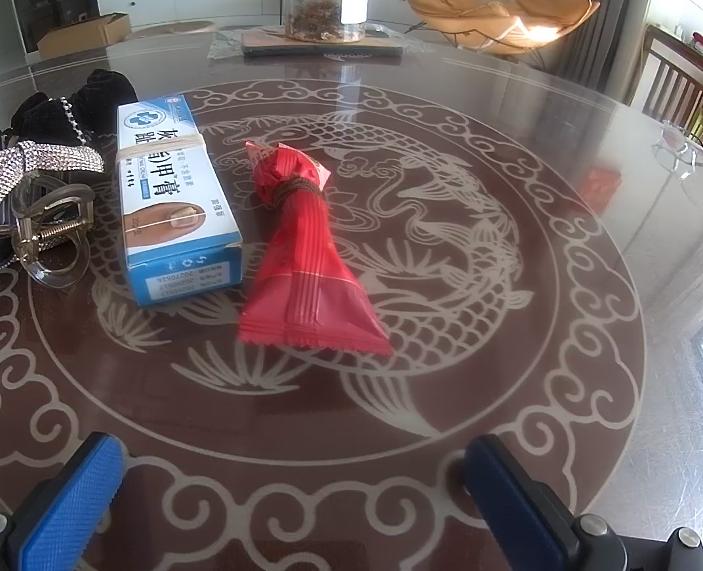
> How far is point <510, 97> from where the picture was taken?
0.340 metres
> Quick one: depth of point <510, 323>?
0.155 metres
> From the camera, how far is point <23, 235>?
0.115 metres
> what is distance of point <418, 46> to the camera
0.393 metres
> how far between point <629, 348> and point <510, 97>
0.278 metres
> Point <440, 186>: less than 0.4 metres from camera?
yes
